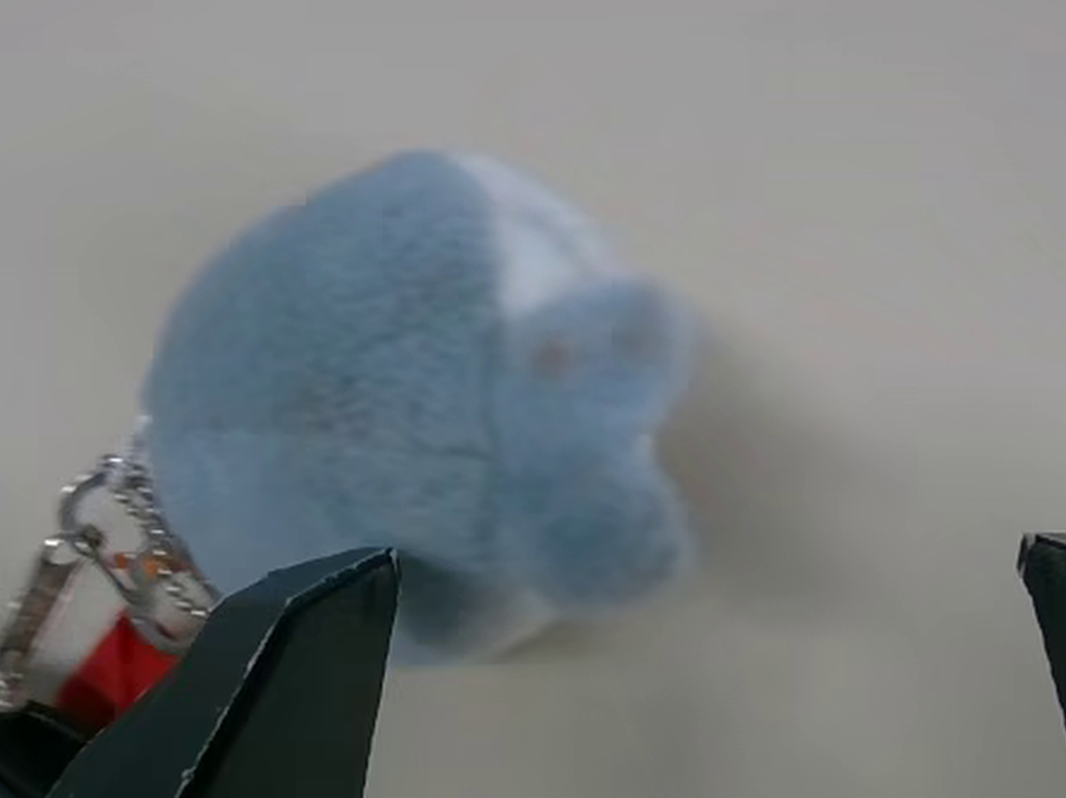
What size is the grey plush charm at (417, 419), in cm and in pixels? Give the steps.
Physical size ≈ 6.1 cm
Endpoints: (417, 154), (417, 658)
Size in the image = 658 − 154 = 504 px
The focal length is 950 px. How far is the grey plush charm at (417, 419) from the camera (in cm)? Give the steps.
Distance from the camera = focal length × physical size / size in the image = 950 × 6.1 / 504 = 11.5 cm
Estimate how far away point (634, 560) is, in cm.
10.0
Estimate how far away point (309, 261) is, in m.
0.11
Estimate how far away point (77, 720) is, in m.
0.15
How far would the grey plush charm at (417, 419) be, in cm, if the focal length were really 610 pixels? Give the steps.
Distance from the camera = focal length × physical size / size in the image = 610 × 6.1 / 504 = 7.4 cm
